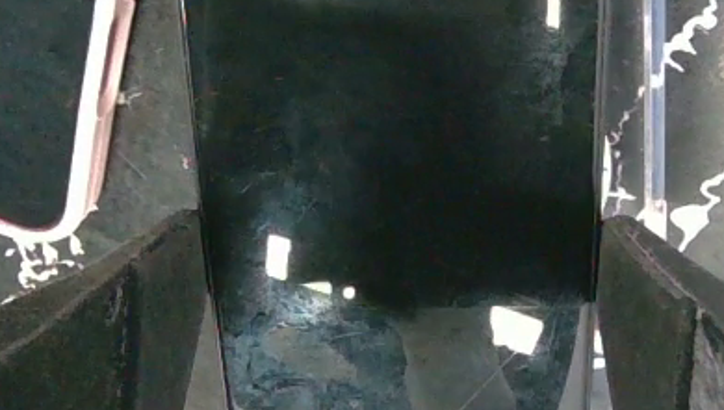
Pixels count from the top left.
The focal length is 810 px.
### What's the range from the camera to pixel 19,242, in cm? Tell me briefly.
Pixel 19,242 lies at roughly 20.9 cm from the camera.

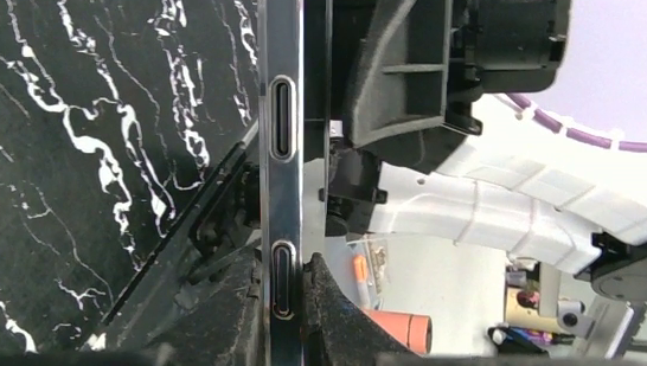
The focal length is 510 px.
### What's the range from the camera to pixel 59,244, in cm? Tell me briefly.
Pixel 59,244 lies at roughly 31.7 cm from the camera.

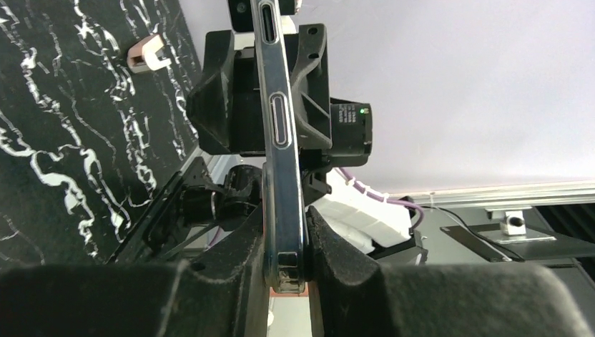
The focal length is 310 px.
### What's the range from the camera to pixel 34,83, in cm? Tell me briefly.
Pixel 34,83 lies at roughly 26.9 cm from the camera.

